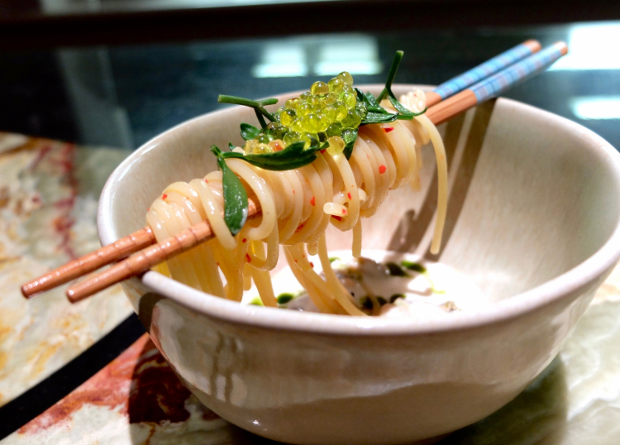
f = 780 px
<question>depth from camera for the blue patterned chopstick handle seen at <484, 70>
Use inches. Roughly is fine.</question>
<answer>It's about 14 inches away.</answer>
